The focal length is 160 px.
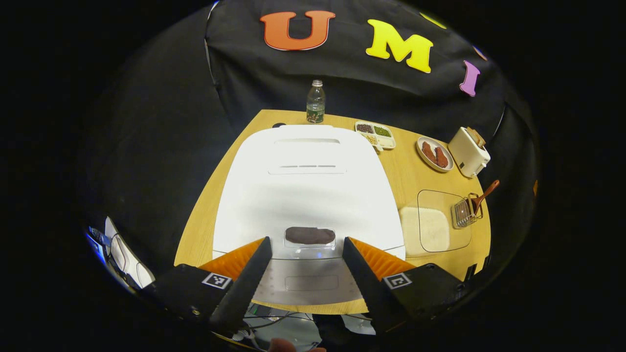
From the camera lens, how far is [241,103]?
27.02 inches

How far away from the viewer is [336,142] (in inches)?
10.14

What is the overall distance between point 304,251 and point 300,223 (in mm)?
37

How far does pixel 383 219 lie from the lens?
17.3cm

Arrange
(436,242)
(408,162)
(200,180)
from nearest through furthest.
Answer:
(436,242), (408,162), (200,180)

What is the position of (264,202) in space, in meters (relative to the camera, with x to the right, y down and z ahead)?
(-0.059, 0.034, 0.183)

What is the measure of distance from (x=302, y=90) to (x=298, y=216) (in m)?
0.68

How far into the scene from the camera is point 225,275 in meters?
0.07

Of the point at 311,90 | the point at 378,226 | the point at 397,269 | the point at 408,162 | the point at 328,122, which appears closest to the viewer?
the point at 397,269

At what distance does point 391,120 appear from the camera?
694 mm

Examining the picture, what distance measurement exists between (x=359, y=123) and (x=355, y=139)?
377mm

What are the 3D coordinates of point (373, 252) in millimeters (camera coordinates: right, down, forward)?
(55, 75, 118)

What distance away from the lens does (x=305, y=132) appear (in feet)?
0.87

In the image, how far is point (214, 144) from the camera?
2.452 ft

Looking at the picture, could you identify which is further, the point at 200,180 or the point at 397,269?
the point at 200,180

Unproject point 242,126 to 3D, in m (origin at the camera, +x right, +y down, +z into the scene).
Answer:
(-0.416, -0.346, 0.819)

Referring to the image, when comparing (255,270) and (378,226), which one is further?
(378,226)

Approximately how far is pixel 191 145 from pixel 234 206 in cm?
69.2

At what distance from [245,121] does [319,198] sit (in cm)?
82.1

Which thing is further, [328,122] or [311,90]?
[328,122]

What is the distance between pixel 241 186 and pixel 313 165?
0.347 feet

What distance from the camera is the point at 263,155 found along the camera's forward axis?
23.2cm

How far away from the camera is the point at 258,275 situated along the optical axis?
103 millimetres
